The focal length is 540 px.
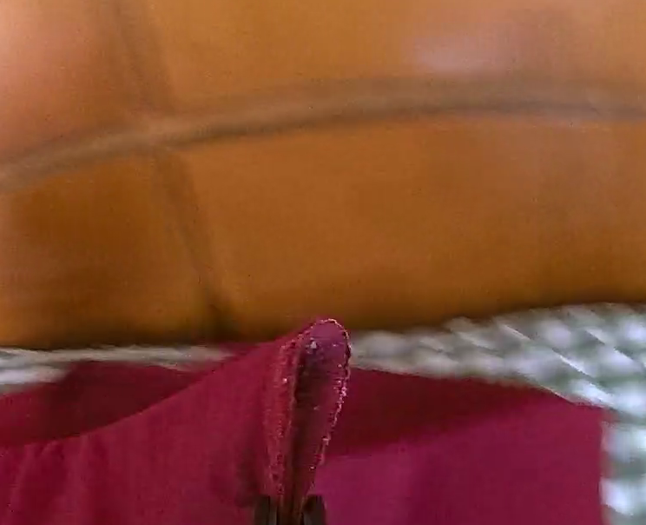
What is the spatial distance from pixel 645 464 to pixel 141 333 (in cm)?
35.0

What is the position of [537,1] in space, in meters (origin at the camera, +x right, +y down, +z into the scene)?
(0.112, -0.144, 0.245)

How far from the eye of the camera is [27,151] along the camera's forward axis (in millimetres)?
305

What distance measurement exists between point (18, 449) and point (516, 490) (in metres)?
0.24

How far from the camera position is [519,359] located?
0.28 meters

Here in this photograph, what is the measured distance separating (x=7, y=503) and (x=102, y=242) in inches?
7.38

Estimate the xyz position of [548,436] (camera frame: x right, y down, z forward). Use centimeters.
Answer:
(9.7, 6.9, 20.5)

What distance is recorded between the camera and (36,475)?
0.713 ft

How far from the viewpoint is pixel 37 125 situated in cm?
29.5

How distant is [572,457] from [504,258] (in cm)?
16.7

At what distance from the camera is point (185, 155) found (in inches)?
12.18

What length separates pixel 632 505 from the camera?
8.07 inches

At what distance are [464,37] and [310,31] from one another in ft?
0.26

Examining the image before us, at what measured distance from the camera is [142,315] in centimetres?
38.2

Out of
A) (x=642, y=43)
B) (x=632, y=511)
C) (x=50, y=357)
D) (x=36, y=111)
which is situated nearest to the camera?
(x=632, y=511)

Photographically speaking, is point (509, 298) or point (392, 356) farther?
point (509, 298)

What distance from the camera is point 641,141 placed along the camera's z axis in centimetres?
28.5

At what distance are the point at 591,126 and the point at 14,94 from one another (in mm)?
341

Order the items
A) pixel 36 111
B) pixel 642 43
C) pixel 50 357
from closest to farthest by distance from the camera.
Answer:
1. pixel 642 43
2. pixel 36 111
3. pixel 50 357

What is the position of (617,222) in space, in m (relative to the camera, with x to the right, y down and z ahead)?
(0.194, -0.035, 0.319)

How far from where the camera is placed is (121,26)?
263 millimetres

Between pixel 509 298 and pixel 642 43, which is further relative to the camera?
pixel 509 298

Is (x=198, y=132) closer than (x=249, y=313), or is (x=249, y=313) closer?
(x=198, y=132)
